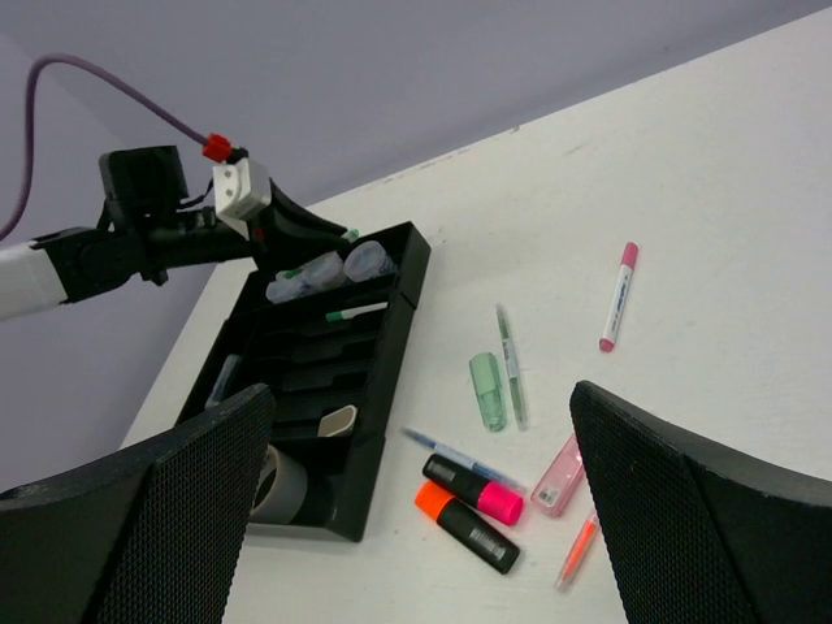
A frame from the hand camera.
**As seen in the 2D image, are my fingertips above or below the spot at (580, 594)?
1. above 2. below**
1

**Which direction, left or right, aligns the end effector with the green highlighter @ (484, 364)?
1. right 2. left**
1

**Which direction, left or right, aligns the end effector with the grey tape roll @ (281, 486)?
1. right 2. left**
2

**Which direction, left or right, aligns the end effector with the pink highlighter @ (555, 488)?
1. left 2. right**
2

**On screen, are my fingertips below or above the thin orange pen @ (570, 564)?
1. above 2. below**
1

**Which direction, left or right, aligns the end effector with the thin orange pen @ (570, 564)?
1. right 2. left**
1

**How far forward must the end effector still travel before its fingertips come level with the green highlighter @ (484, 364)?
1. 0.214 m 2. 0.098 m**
1

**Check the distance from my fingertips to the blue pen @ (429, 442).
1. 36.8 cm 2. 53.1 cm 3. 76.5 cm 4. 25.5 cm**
1

